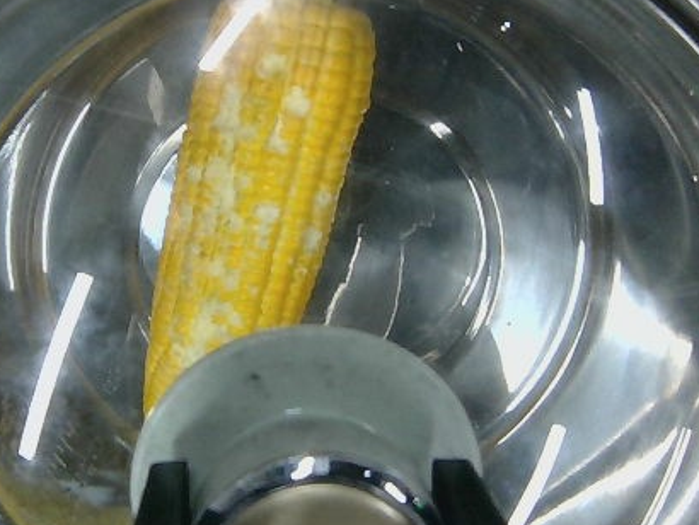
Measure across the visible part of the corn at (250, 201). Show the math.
Real size ~ 4.8 cm
Edges: (174, 184), (332, 221)
Apparent size = sqrt((332 - 174)**2 + (221 - 184)**2) = 162 px
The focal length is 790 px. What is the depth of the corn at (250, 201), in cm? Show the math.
Distance = focal length * real size / apparent size = 790 * 4.8 / 162 = 23.4 cm
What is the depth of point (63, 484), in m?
0.250
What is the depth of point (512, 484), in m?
0.267
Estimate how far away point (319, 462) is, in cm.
13.5
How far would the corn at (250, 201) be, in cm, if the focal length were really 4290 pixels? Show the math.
Distance = focal length * real size / apparent size = 4290 * 4.8 / 162 = 127.1 cm
